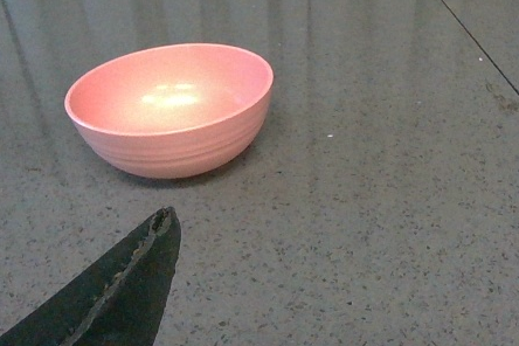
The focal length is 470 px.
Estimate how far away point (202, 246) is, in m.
0.26
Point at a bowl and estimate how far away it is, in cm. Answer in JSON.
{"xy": [171, 110], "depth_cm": 37.3}
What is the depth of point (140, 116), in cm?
36.1
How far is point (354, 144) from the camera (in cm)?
33.9
